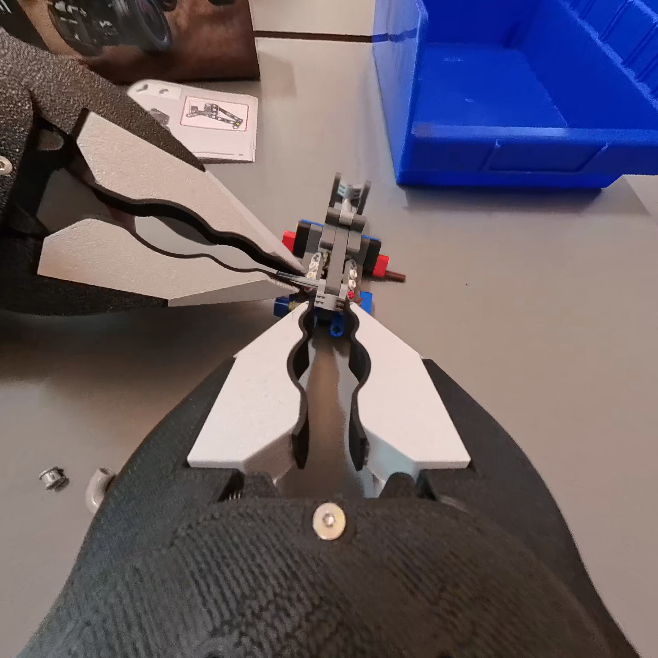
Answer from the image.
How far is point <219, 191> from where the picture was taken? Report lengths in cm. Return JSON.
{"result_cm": 12.3}
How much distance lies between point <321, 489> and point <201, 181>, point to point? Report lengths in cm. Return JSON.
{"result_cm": 15.6}
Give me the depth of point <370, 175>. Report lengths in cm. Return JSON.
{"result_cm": 24.4}
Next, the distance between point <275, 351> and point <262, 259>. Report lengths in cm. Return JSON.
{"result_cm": 6.1}
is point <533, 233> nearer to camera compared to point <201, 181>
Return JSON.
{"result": false}
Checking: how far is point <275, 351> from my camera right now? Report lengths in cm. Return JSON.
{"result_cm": 9.6}
